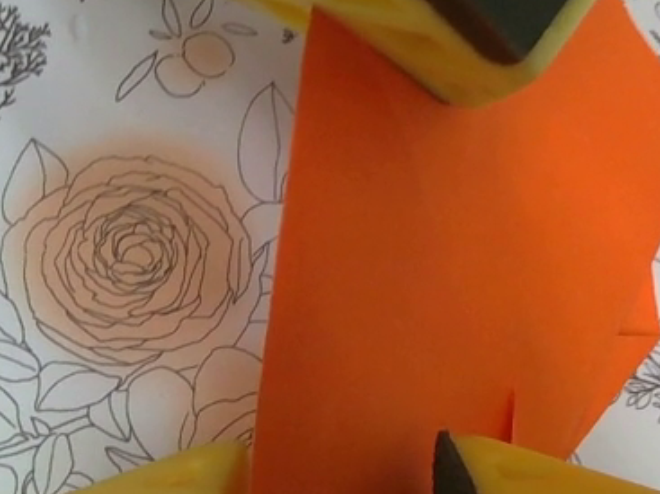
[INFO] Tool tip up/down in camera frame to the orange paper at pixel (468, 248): up
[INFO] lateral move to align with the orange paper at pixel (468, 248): right by 19 mm
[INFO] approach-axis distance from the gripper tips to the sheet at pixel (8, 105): 51 mm
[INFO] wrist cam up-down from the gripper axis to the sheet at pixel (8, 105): up by 35 mm
